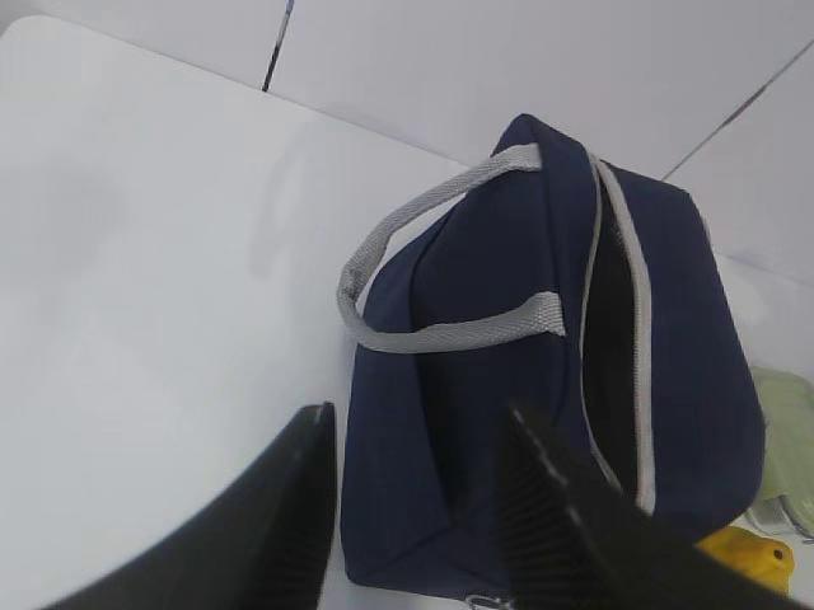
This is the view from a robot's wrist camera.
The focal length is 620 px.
Input: Looking at the image, is the grey handle situated on the gripper's left or right?
(a) left
(b) right
Output: b
Input: How should the TCP move vertically in its camera image, up or down, to point straight at the navy fabric at (420,486)?
(a) up
(b) down
Output: b
